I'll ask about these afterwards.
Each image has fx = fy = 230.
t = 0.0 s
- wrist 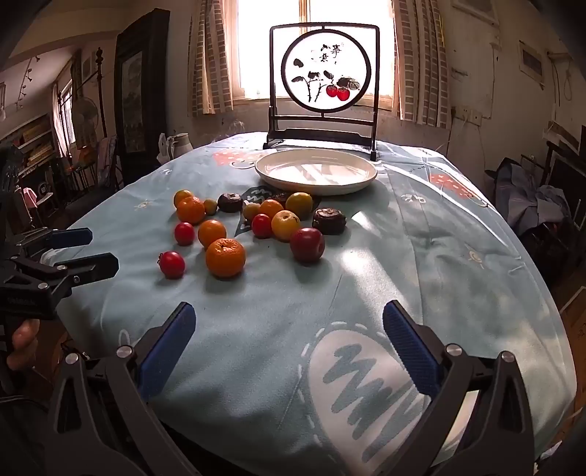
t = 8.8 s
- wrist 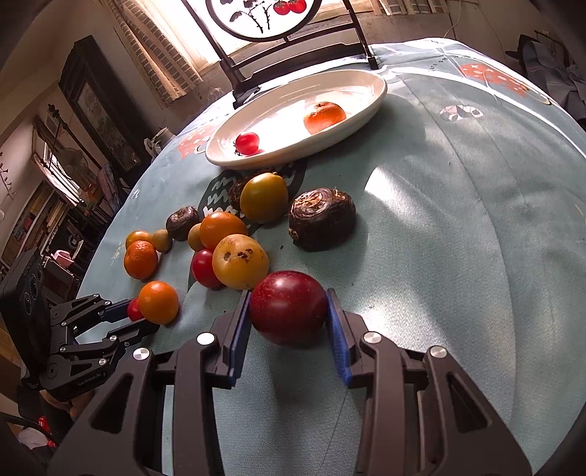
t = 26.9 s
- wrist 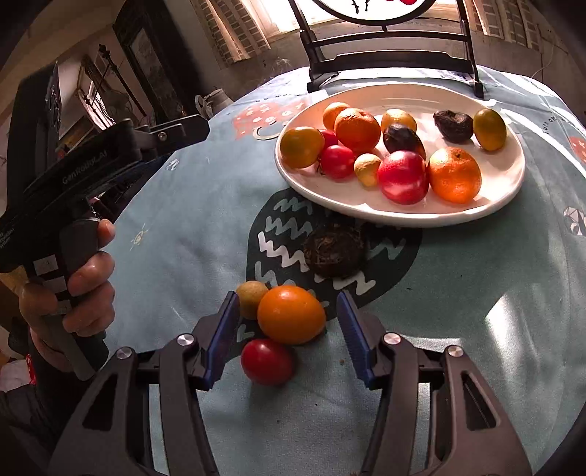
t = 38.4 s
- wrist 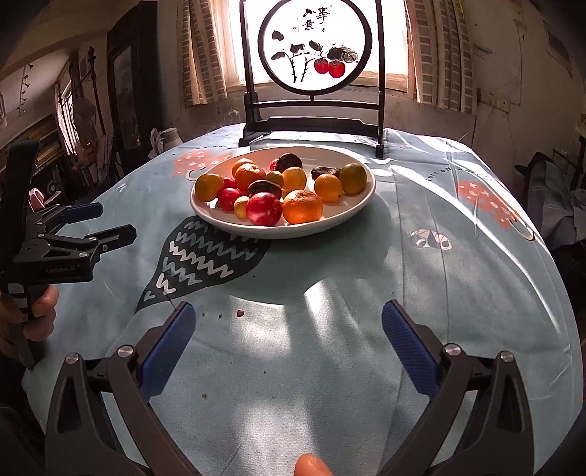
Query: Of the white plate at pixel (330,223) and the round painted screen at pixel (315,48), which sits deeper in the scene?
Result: the round painted screen
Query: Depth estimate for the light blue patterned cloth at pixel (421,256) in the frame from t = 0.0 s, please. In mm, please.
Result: 248 mm
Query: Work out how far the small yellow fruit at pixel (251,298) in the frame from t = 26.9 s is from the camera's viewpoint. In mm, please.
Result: 137 mm
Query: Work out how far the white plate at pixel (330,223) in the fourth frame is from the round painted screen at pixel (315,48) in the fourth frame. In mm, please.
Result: 469 mm
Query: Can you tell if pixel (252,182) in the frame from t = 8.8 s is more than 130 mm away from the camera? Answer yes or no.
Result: yes
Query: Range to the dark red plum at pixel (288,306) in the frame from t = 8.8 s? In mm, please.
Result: 96 mm
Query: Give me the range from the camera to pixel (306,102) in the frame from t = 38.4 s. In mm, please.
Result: 488 mm
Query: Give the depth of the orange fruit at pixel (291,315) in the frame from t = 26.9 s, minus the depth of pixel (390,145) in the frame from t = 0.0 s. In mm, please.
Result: -640 mm
